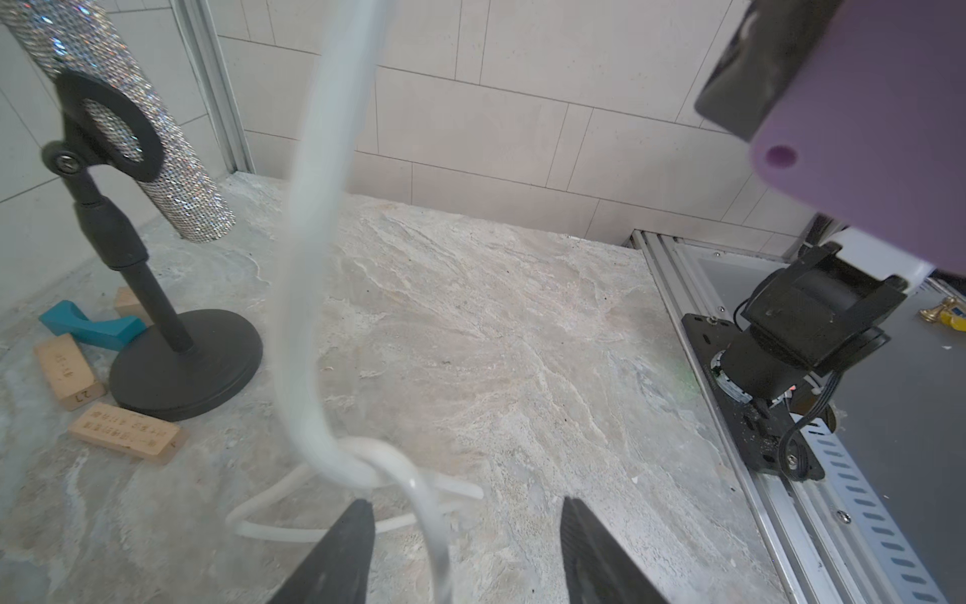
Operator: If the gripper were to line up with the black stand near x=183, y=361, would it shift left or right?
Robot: Left.
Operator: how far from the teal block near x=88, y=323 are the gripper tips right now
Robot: 40.0 centimeters.
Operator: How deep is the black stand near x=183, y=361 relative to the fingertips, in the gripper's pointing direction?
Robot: 18.7 centimeters.
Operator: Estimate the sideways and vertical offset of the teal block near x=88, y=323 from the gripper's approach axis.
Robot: Left 34.0 centimeters, down 5.3 centimeters.
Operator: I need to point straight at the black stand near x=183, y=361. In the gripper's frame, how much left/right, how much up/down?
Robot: Left 25.2 centimeters, down 7.9 centimeters.
